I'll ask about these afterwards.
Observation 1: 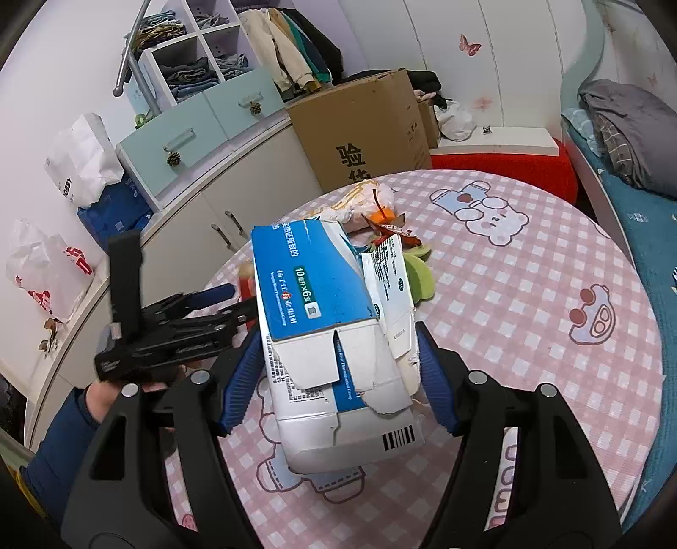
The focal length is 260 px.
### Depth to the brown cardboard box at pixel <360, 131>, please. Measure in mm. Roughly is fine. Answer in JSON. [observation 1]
{"result_mm": 886}

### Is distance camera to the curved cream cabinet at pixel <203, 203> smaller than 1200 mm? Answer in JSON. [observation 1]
{"result": true}

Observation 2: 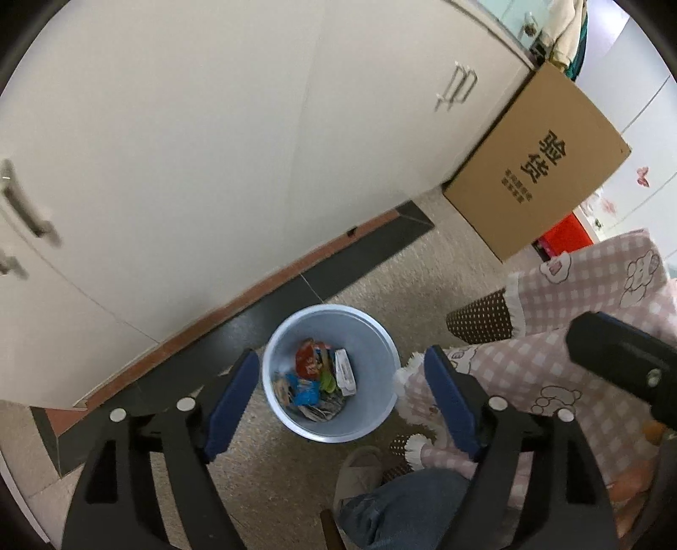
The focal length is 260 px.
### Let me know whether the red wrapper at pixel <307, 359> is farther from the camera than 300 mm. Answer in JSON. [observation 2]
{"result": true}

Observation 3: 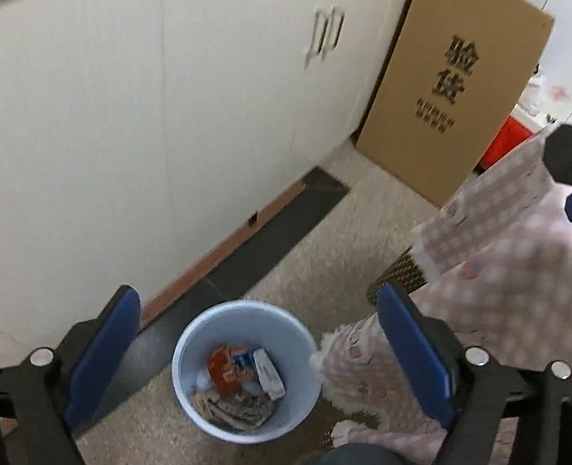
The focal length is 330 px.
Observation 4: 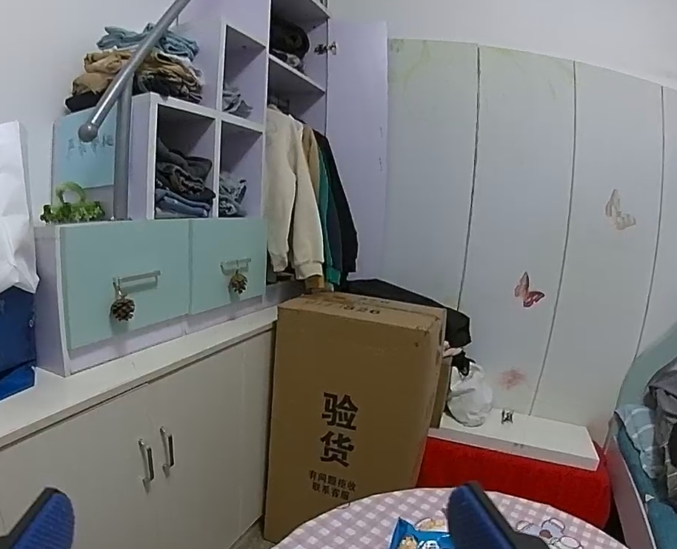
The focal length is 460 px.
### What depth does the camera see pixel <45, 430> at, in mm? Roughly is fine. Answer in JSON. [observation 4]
{"result_mm": 586}

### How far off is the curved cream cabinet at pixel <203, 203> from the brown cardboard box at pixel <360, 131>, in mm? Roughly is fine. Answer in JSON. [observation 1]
{"result_mm": 611}

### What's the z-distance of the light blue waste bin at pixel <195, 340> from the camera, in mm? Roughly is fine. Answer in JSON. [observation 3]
{"result_mm": 570}

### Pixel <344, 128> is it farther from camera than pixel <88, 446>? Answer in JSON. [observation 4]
{"result": true}

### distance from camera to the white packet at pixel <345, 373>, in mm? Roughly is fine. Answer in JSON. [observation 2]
{"result_mm": 604}

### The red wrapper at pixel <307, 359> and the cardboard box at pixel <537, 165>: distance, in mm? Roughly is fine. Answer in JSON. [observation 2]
{"result_mm": 1039}

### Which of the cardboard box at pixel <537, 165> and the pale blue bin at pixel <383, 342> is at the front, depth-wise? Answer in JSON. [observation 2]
{"result": "pale blue bin"}

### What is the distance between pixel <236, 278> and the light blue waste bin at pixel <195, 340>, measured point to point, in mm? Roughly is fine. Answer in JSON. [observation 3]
{"result_mm": 334}

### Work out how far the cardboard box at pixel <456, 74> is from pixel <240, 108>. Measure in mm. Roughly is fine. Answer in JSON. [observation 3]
{"result_mm": 763}

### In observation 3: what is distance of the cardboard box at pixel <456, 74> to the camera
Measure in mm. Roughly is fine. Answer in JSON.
{"result_mm": 880}

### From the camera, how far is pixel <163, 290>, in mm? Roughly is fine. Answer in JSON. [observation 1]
{"result_mm": 665}

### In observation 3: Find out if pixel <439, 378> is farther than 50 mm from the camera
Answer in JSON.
{"result": true}

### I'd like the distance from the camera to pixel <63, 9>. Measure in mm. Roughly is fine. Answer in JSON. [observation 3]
{"result_mm": 197}

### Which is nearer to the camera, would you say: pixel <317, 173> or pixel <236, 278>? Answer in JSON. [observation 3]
{"result": "pixel <236, 278>"}

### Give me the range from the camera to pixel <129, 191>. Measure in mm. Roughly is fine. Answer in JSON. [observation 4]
{"result_mm": 945}

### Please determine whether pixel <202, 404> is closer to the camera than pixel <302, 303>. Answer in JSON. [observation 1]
{"result": true}

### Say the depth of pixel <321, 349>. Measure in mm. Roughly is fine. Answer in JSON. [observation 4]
{"result_mm": 1237}

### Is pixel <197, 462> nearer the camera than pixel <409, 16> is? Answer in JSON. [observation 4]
{"result": true}

